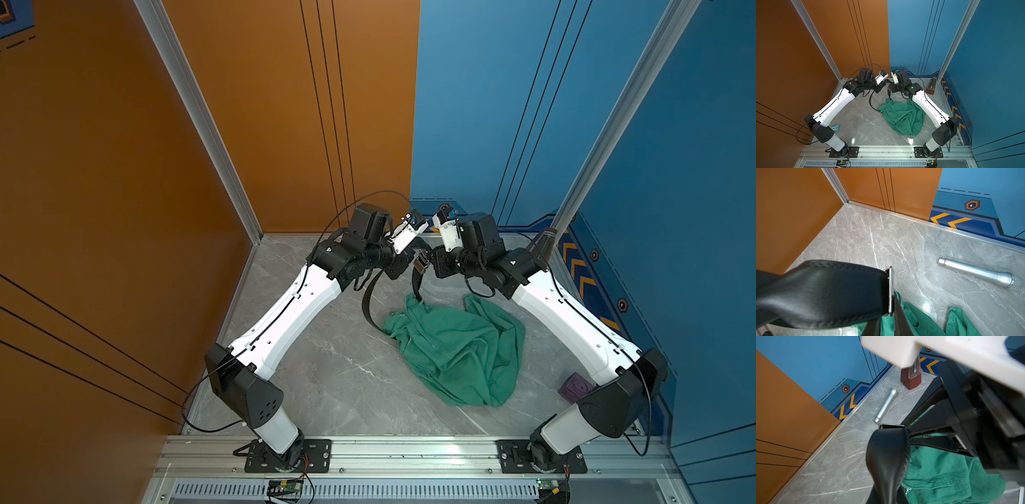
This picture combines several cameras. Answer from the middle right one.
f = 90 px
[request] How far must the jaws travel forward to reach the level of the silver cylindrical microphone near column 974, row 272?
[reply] roughly 20.3 cm
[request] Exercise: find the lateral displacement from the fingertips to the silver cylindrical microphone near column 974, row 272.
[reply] 30.1 cm to the right
